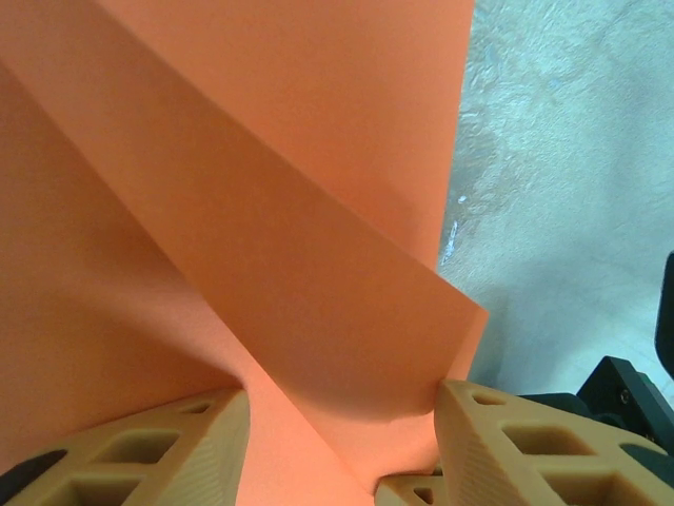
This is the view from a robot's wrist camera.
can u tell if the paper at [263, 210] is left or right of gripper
left
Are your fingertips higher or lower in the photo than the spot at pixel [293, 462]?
higher
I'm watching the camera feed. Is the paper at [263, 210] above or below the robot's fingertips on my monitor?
above
